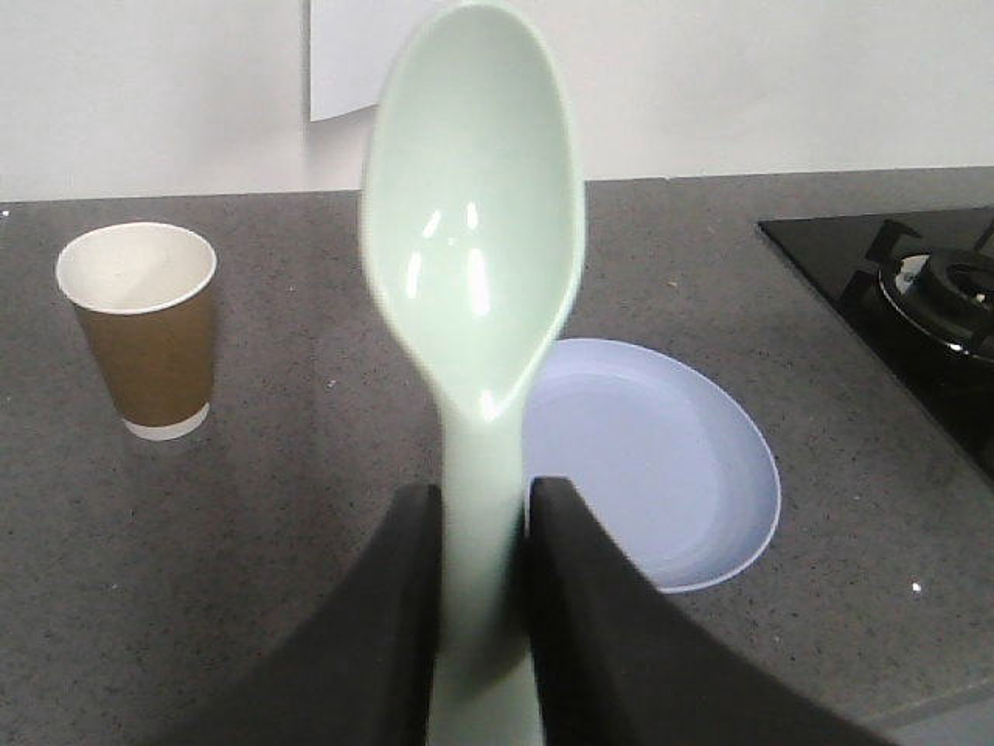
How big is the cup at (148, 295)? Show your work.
Physical span ≈ 14.3 cm
Opposite edges: (116, 226), (206, 418)
Span in the image = sqrt((206 - 116)^2 + (418 - 226)^2) = 212 px
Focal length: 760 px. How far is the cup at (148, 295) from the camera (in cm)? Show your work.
Distance from the camera = focal length * physical span / span in the image = 760 * 14.3 / 212 = 51.3 cm
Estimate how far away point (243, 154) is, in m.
0.73
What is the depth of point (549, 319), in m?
0.13
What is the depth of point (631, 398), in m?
0.61
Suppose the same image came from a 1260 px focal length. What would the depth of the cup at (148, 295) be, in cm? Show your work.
Distance from the camera = focal length * physical span / span in the image = 1260 * 14.3 / 212 = 85.0 cm
